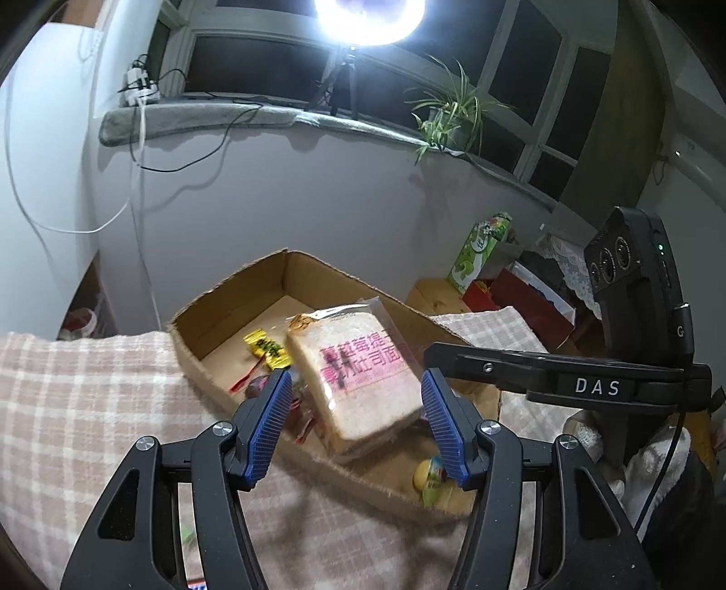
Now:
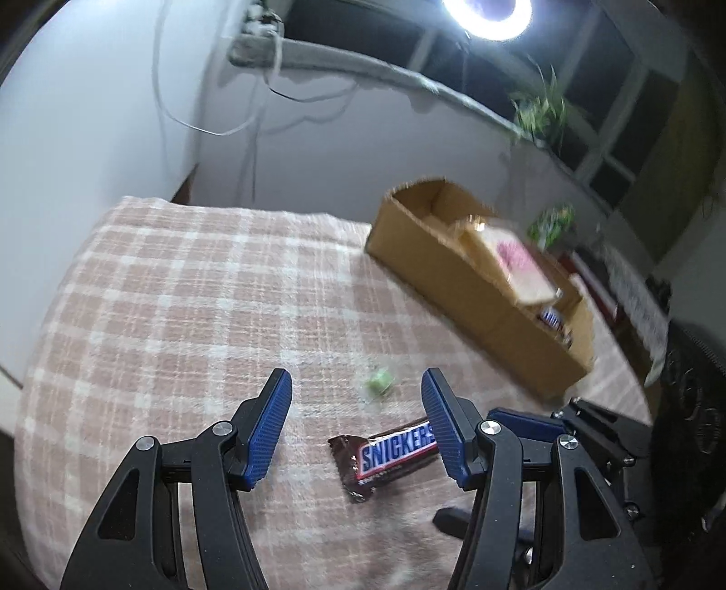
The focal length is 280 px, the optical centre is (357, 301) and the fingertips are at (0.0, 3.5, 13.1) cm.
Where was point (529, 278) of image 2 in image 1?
[375, 390]
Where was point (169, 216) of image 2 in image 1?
[32, 357]
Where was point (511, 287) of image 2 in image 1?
[336, 416]
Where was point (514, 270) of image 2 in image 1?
[349, 385]
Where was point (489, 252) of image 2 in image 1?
[311, 365]
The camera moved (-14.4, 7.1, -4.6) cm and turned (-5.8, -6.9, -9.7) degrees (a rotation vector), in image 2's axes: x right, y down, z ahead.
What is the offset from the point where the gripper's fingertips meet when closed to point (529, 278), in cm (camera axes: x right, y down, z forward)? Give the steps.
Same point in image 1: (375, 390)
Lens distortion: too large to triangulate
Estimated depth ~ 24.5 cm
Right of the camera ~ 17.5 cm
Down from the camera ~ -2.4 cm
From the fingertips = (right, down, depth) - fingertips = (17.5, -2.4, 24.5) - (0.0, 3.5, 13.1) = (17.5, -5.9, 11.4) cm
Would the fingertips close on that exact spot? no
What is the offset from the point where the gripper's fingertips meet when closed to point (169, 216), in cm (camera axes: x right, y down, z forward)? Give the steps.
Same point in image 1: (32, 357)
Lens distortion: too large to triangulate
Estimated depth ~ 21.9 cm
Right of the camera ~ -18.5 cm
Down from the camera ~ -8.3 cm
From the fingertips = (right, down, depth) - fingertips = (-18.5, -8.3, 21.9) - (0.0, 3.5, 13.1) = (-18.5, -11.8, 8.8) cm
Would the fingertips close on that exact spot? no
